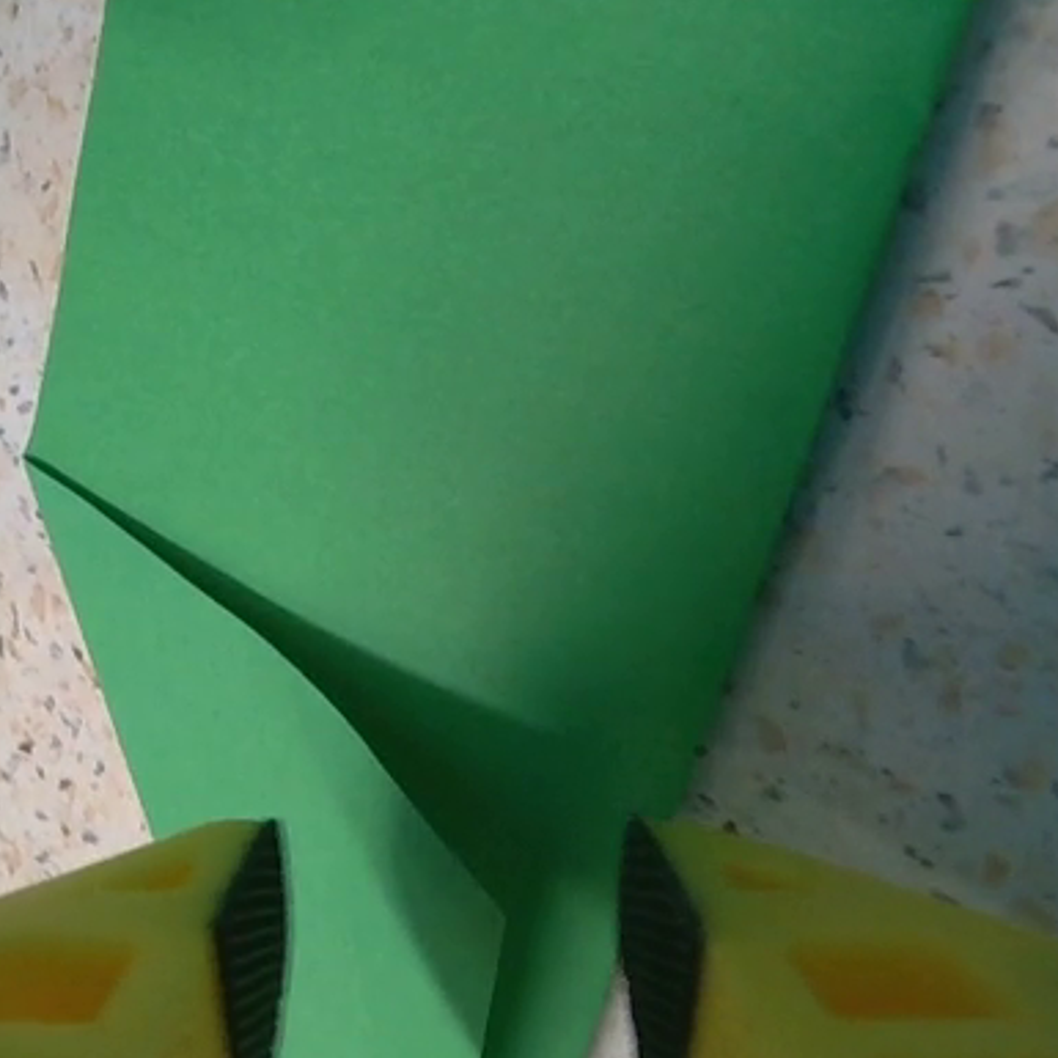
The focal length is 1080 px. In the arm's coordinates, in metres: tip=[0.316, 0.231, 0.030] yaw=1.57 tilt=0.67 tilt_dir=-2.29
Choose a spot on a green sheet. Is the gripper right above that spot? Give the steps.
Green sheet: pixel (504, 127)
Going straight down, the gripper lands at: (557, 802)
Gap right in the image ≈ -0.004 m
Gap up in the image ≈ 0.069 m
Image right, in the arm's axes = (cos(yaw), sin(yaw)) = (cos(1.57), sin(1.57)) = (0.001, 1.000)
Image up, in the arm's axes = (-sin(yaw), cos(yaw)) = (-1.000, 0.001)
Move = gap right · image right + gap up · image up = -0.004 · (0.001, 1.000) + 0.069 · (-1.000, 0.001) = (-0.069, -0.004) m
Goal = tip + move = (0.316, 0.231) + (-0.069, -0.004) = (0.247, 0.227) m
Length of the move = √((-0.069)² + (-0.004)²) = 0.069 m
Lined up (within 0.02 m)? 0.069 ≥ 0.02, so no
